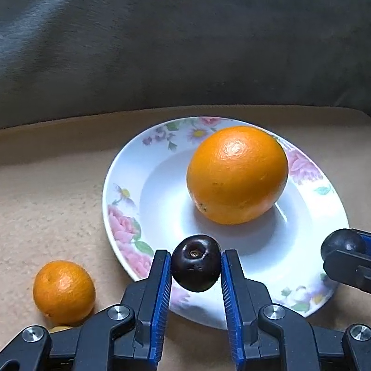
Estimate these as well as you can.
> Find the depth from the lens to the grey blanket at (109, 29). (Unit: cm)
17.6
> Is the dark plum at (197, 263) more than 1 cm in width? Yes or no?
Yes.
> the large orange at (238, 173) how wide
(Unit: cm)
6.9
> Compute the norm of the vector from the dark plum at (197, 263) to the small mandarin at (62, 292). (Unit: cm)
7.6
